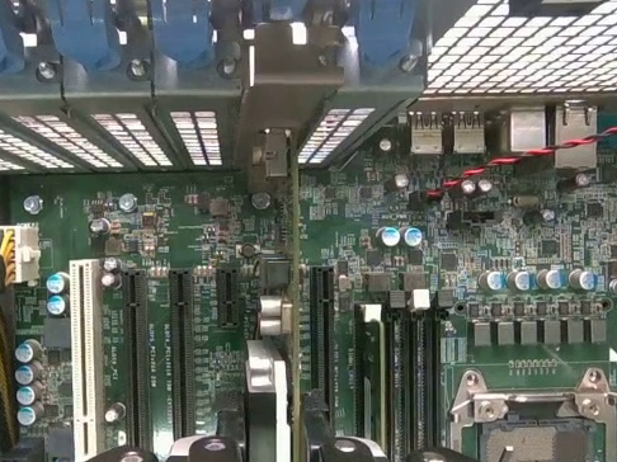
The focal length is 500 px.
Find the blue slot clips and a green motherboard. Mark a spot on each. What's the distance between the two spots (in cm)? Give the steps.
Blue slot clips: at (178, 20), depth ≈ 9.8 cm
Green motherboard: at (206, 224), depth ≈ 22.1 cm
Offset in the image plane ≈ 3.3 cm
Depth offset = 22.1 - 9.8 = 12.3 cm
Straight-line distance = √(offset in the image plane² + depth offset²) = √(3.3² + 12.3²) = 12.7 cm
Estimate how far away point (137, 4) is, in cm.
10.6
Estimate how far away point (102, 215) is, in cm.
22.0
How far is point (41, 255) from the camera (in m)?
0.219
